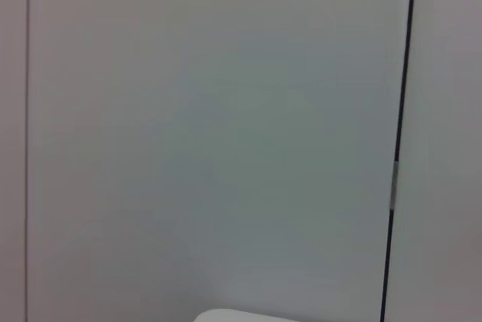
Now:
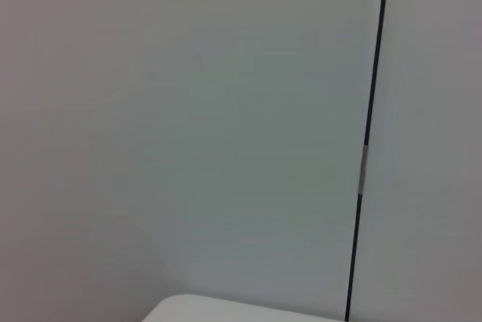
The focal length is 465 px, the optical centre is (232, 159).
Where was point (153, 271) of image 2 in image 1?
[188, 285]
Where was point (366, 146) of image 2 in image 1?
[396, 162]
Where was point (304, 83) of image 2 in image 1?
[334, 101]
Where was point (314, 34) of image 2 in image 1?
[342, 54]
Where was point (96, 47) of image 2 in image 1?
[134, 72]
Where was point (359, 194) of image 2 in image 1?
[391, 209]
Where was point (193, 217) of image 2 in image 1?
[227, 233]
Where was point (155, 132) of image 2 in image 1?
[190, 151]
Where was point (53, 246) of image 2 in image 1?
[93, 262]
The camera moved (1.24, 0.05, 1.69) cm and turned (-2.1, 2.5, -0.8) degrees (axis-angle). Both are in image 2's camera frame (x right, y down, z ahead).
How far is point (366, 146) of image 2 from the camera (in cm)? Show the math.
In image 1: (396, 162)
Lens distortion: small
With the camera's turn undone = (396, 162) rotated by (2.1, -2.5, 0.8) degrees = (374, 147)
Disparity in x = 374 - 366 = 8 px, too small to triangulate
Depth ≈ 42.8 cm
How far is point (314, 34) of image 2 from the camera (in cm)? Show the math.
In image 1: (342, 54)
Lens distortion: small
With the camera's turn undone = (342, 54) rotated by (2.1, -2.5, 0.8) degrees = (323, 38)
Disparity in x = 323 - 314 = 9 px, too small to triangulate
Depth ≈ 41.7 cm
